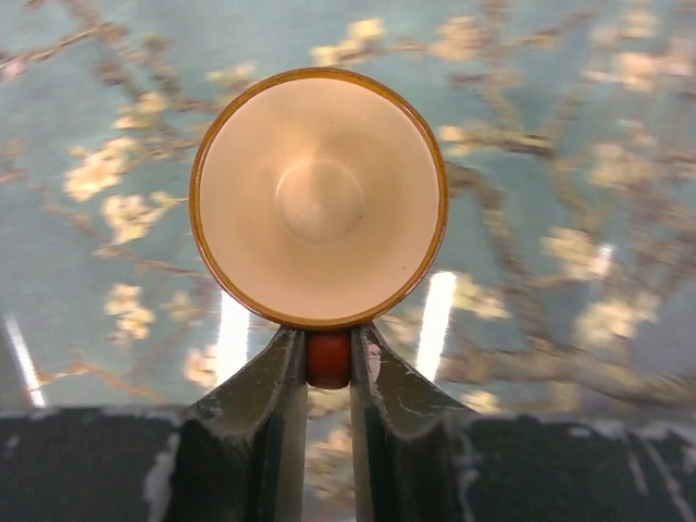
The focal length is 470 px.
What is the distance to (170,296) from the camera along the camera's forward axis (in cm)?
19.6

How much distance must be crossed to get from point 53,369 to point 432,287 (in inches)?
6.56

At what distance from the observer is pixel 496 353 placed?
20.3 cm

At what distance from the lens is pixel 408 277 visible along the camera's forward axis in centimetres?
11.7

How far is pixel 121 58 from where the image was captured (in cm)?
18.6

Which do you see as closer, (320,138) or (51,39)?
(320,138)

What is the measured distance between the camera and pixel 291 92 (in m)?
0.113

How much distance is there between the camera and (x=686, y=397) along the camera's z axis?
0.690 feet

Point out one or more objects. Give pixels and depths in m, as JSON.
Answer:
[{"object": "floral tray", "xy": [628, 131], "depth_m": 0.193}, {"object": "orange-rimmed cup", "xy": [317, 196], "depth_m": 0.117}]

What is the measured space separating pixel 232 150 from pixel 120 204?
0.102m

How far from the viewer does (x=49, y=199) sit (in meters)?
0.191

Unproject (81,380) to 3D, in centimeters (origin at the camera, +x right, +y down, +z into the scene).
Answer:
(-11.6, 5.2, 20.0)

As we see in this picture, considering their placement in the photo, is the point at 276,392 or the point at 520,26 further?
the point at 520,26

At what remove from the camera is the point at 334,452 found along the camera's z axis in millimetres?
206

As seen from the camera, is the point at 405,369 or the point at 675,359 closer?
the point at 405,369

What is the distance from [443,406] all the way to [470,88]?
0.150 meters

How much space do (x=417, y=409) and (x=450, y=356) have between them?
13.2cm

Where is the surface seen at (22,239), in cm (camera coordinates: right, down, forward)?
(-13.7, -0.9, 19.3)
